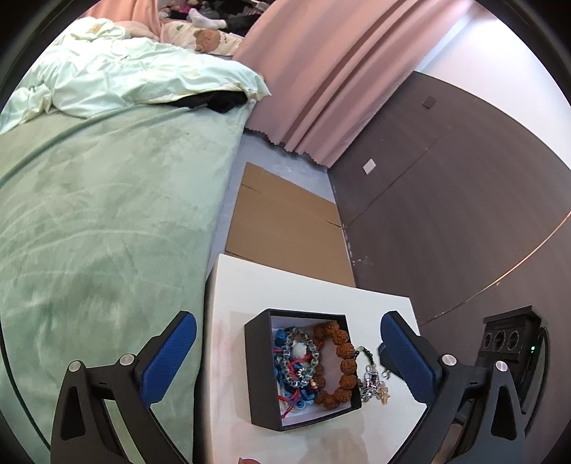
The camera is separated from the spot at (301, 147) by 152 cm.
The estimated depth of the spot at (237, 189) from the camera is 106 cm.
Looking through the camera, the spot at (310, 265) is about 102 cm away.
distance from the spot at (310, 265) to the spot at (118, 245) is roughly 89 cm
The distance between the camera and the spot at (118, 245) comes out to 20 cm.
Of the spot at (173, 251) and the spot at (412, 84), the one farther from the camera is the spot at (412, 84).
